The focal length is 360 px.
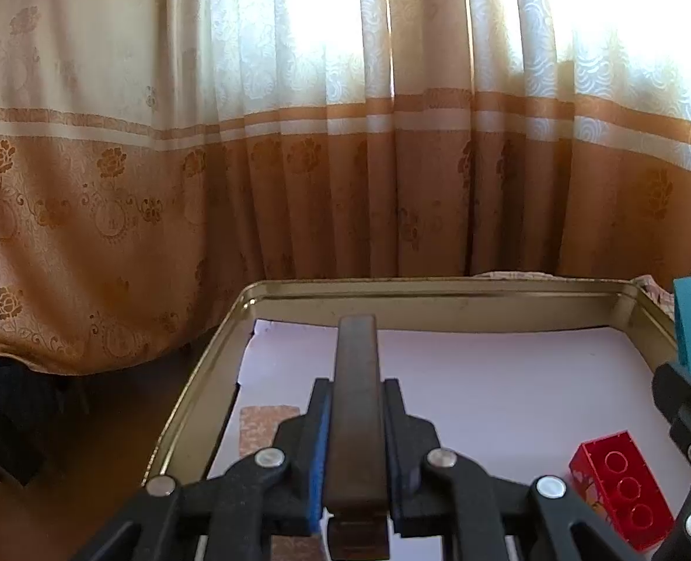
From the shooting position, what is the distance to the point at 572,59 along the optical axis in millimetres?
350

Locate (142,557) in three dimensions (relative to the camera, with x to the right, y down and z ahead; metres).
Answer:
(-0.037, 0.049, 0.042)

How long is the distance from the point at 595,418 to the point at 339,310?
17.8 cm

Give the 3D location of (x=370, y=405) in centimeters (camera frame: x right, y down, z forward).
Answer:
(0.7, 3.6, 9.9)

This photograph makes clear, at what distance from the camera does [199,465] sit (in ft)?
0.471

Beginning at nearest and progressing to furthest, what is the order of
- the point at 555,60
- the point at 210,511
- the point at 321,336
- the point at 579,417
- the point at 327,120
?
the point at 210,511
the point at 579,417
the point at 321,336
the point at 555,60
the point at 327,120

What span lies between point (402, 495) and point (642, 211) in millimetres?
535

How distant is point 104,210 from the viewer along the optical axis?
0.742m

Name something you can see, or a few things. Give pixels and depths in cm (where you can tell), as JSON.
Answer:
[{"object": "dark brown bar", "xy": [358, 368], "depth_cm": 11.4}, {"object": "gold metal tray", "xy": [425, 291], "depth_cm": 22.7}, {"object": "small patterned box", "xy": [273, 426]}]

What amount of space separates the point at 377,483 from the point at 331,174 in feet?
2.318

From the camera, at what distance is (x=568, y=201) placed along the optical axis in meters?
0.426

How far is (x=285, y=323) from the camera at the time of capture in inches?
9.51

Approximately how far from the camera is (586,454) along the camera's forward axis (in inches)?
4.63

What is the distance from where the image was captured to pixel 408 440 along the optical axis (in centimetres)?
8.2

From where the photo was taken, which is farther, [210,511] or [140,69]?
[140,69]

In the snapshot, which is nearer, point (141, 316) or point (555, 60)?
point (555, 60)

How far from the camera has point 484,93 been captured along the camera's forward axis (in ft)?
1.507

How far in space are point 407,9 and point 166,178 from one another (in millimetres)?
786
